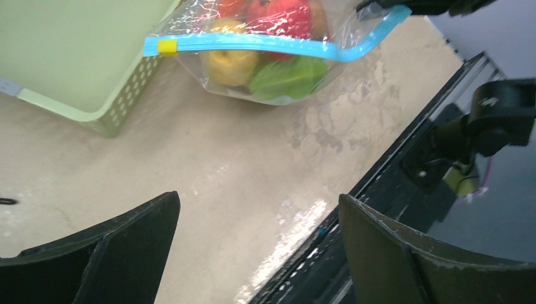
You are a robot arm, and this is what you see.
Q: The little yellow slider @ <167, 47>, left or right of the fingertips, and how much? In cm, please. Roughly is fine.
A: left 7 centimetres
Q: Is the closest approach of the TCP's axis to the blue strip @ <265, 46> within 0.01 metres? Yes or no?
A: no
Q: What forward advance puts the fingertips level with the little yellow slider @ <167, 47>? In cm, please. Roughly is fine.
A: ~11 centimetres
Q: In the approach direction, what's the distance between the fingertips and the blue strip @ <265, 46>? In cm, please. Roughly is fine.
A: ~12 centimetres
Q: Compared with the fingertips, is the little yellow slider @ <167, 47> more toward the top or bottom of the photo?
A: top
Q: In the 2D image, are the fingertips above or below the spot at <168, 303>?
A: above
